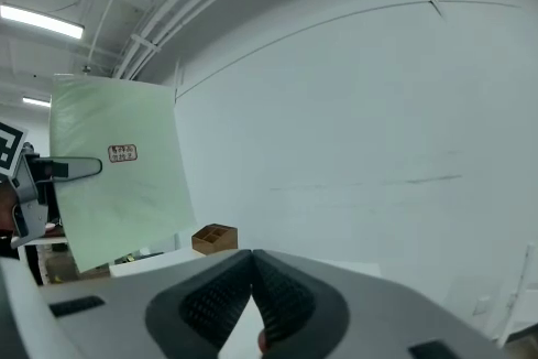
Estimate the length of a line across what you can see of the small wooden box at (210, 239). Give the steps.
Actual size ≈ 23.6 cm
Edges: (191, 239), (237, 239)
Size in the image = 237 - 191 = 46 px
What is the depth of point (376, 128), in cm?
69.0
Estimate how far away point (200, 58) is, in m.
1.647
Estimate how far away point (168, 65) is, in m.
2.140
